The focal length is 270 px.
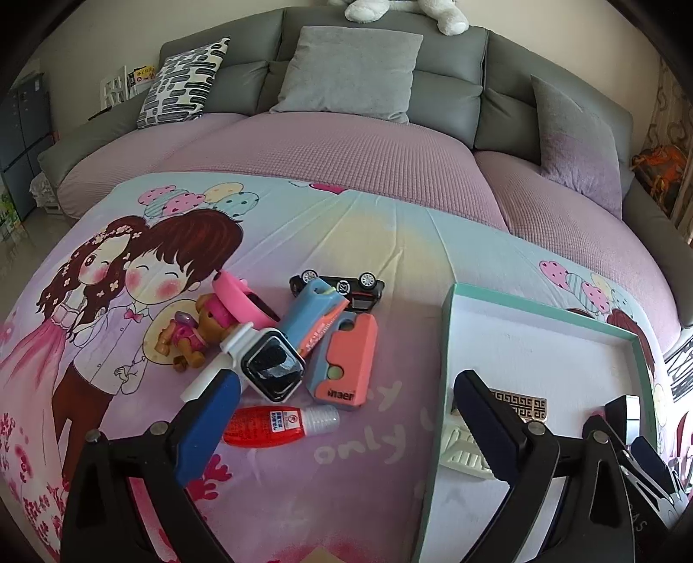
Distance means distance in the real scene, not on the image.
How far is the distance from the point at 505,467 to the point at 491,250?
0.282m

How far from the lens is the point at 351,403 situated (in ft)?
0.519

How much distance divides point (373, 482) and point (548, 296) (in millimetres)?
271

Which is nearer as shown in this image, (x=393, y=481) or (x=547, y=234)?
(x=393, y=481)

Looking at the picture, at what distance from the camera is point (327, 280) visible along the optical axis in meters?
0.200

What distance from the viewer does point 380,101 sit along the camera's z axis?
1.948 ft

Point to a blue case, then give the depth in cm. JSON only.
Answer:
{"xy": [314, 314], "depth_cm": 16.0}

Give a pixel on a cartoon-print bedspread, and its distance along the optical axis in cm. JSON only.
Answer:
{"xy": [368, 243], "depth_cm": 27.1}

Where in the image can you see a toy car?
[342,284]

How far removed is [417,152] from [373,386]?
0.492 metres

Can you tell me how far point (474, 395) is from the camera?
0.300 feet

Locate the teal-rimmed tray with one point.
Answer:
(451, 347)

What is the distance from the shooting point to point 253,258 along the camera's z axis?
0.247 metres

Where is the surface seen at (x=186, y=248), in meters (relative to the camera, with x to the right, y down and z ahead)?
(-0.172, -0.054, 0.248)

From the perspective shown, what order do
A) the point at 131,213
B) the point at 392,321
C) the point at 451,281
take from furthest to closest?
the point at 131,213
the point at 451,281
the point at 392,321

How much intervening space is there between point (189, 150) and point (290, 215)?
1.406 feet

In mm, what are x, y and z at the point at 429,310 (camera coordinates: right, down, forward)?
(74, 10, 226)

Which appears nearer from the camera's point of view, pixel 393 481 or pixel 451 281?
pixel 393 481

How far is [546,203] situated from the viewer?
425mm

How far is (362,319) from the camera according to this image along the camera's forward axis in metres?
0.195

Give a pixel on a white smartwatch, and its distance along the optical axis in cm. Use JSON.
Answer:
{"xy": [271, 362], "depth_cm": 14.0}

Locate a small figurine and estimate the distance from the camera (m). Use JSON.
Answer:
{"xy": [195, 334], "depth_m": 0.171}

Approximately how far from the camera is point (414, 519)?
12.4cm
